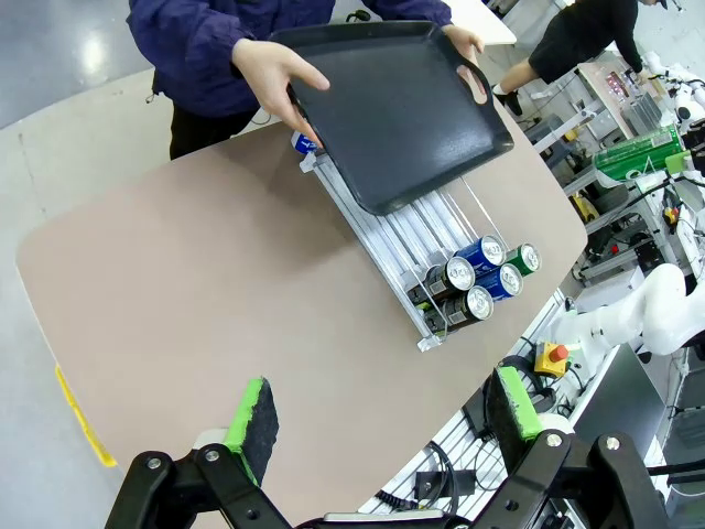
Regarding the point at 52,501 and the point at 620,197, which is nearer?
the point at 52,501

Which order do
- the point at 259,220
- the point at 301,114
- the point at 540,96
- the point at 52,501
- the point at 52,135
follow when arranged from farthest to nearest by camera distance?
the point at 540,96 > the point at 52,135 > the point at 52,501 > the point at 259,220 > the point at 301,114

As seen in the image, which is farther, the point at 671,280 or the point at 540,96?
the point at 540,96

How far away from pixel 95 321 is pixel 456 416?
709 mm

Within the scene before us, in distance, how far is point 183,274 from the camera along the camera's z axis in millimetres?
523

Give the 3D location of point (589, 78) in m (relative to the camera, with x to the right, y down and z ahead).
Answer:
(1.268, -1.016, 1.688)

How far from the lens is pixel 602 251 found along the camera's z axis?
7.513ft

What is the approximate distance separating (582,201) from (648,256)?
0.604m

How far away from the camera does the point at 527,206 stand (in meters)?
0.910

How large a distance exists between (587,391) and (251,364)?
0.936m

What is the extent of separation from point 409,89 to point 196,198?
1.236 ft

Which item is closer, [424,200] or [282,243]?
[282,243]

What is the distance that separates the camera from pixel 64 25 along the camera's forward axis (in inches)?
56.19

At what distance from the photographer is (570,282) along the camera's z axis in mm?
2355

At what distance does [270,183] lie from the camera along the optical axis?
0.628 meters

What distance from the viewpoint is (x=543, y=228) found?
2.995ft

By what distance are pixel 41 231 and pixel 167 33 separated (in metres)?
0.337

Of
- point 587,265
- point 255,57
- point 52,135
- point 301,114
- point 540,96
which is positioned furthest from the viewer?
point 540,96

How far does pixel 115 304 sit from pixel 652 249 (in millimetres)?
2608

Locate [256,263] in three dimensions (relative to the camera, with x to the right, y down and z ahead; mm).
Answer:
(-140, -8, 575)

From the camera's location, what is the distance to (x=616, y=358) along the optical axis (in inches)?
40.01

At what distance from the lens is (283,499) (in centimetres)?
47.8

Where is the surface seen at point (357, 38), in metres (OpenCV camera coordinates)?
(0.009, -0.372, 0.568)
